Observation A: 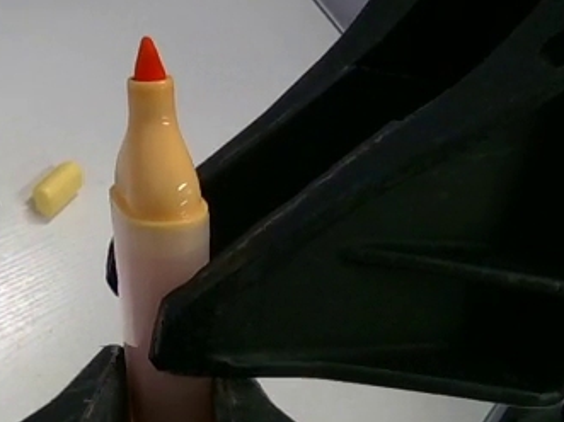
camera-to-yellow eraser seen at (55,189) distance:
44.7 centimeters.
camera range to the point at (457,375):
12.6 centimeters.
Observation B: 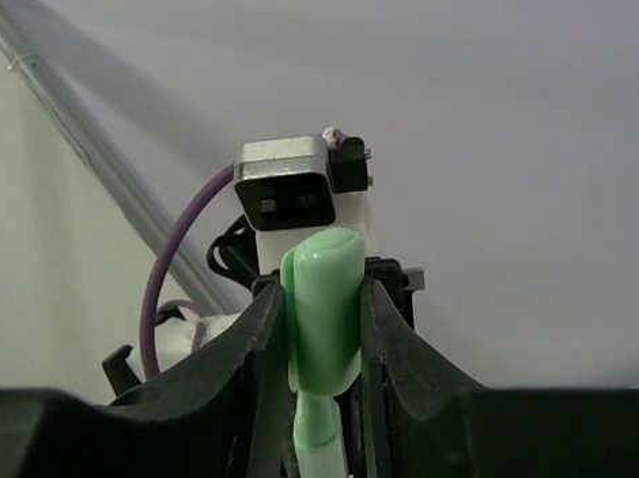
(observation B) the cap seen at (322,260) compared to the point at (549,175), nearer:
The cap seen at (322,260).
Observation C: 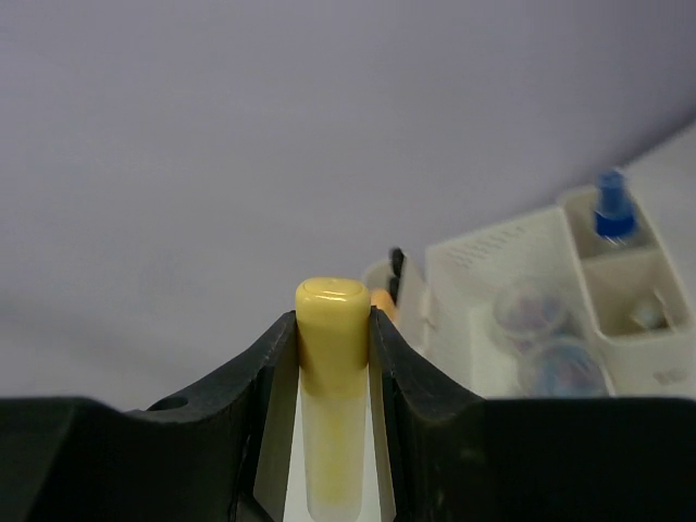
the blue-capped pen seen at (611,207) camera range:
25.0 centimeters.
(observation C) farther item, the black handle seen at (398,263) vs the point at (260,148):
The point at (260,148).
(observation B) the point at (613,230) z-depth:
56.6 centimeters.
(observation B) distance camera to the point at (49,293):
93.2 centimeters.
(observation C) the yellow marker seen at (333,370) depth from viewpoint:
14.0 centimeters.
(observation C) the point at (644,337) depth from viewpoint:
21.3 centimeters.
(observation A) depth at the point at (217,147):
59.9 centimeters.
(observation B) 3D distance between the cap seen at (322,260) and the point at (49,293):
92.7 centimeters.
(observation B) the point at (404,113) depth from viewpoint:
59.9 centimeters.
